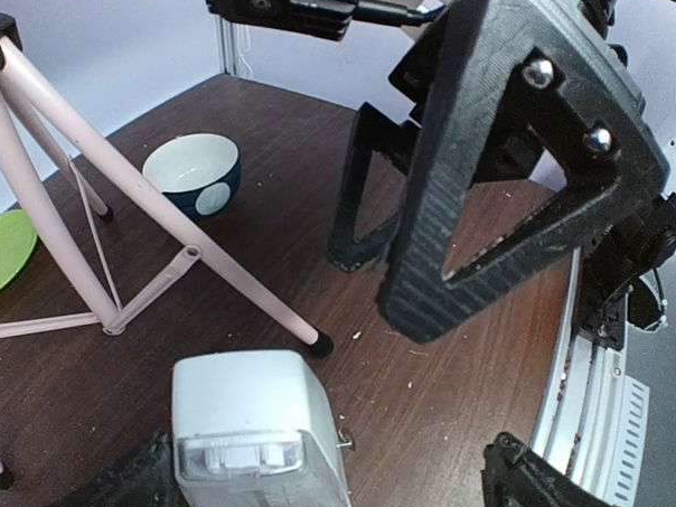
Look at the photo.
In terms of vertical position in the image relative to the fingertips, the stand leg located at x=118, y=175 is further up.
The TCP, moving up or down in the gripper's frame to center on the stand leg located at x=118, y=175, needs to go 2.3 in up.
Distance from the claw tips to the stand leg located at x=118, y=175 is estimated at 6.2 in.
